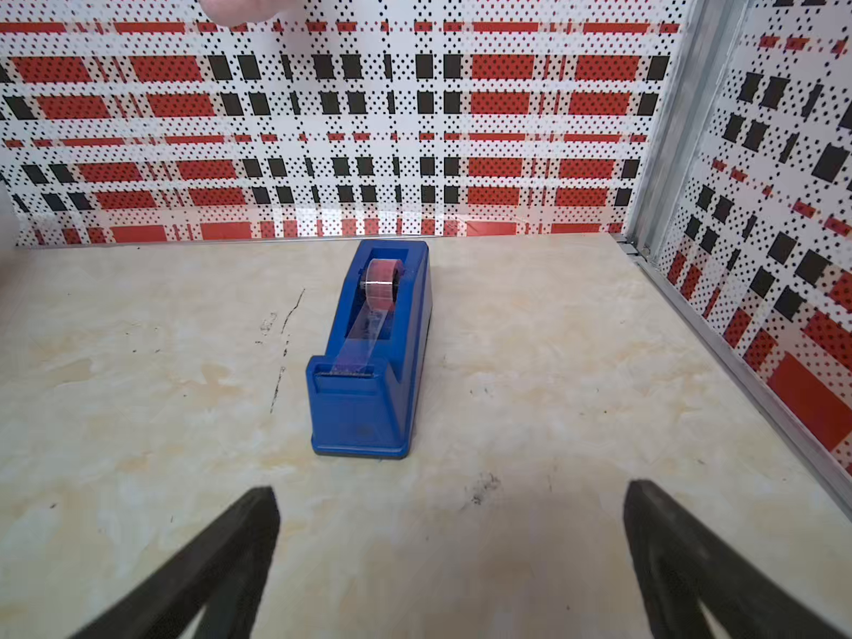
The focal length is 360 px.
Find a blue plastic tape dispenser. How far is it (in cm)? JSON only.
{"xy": [365, 376], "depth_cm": 19.5}
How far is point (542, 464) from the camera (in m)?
0.230
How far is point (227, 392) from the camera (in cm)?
27.2
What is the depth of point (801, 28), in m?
0.295
